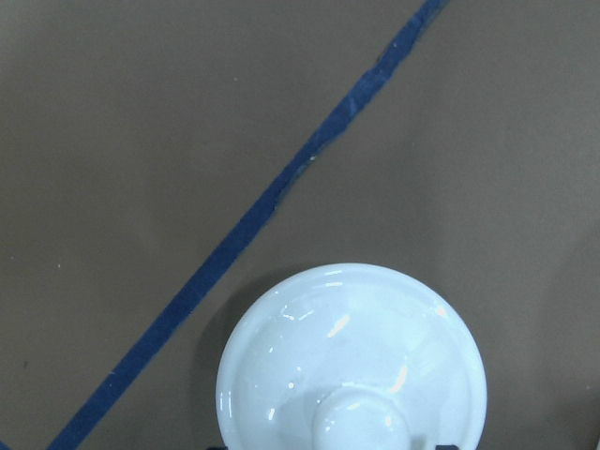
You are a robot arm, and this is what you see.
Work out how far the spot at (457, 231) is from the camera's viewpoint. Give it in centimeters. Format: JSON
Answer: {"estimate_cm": 18.2}
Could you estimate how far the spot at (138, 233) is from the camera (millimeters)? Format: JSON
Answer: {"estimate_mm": 185}
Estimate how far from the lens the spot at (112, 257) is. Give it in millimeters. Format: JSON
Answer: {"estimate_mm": 185}
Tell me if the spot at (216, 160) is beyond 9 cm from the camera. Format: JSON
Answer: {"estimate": true}
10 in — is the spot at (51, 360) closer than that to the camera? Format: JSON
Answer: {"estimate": true}
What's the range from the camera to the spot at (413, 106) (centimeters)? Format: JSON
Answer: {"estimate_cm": 18.1}
